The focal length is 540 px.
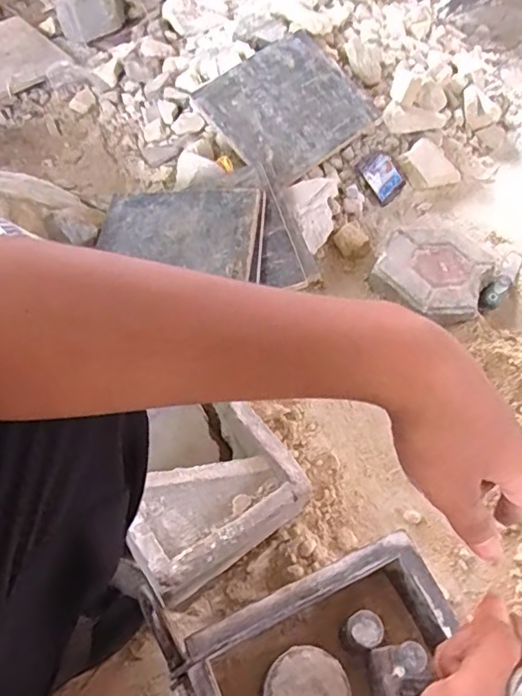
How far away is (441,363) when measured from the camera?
0.792ft

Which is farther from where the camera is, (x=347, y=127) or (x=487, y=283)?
(x=347, y=127)

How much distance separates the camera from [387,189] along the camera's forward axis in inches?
40.24

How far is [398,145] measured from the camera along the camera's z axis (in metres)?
1.07

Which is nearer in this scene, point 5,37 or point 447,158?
point 447,158

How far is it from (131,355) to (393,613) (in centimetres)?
48.0

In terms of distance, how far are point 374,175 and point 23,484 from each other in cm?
90.2

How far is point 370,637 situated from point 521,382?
460mm

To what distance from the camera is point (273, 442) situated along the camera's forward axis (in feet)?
2.05

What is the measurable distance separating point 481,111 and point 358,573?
3.156 ft

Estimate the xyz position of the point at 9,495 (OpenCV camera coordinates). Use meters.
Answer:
(-0.124, 0.073, 0.269)

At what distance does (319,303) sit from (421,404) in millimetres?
64

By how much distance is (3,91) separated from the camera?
44.58 inches

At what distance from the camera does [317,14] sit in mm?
1115

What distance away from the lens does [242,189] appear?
2.774 feet

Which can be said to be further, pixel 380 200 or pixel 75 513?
pixel 380 200

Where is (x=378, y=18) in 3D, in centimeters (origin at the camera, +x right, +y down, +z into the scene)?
(26.4, -73.9, 122.1)

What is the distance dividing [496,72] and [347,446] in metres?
1.05

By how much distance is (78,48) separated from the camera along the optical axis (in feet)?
4.04

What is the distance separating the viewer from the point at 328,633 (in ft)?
1.79

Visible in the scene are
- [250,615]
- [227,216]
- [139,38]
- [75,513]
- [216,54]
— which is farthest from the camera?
[139,38]

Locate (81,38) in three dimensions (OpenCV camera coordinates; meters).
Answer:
(-0.407, -0.703, 1.234)

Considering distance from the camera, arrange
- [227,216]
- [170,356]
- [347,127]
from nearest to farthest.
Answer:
[170,356] < [227,216] < [347,127]
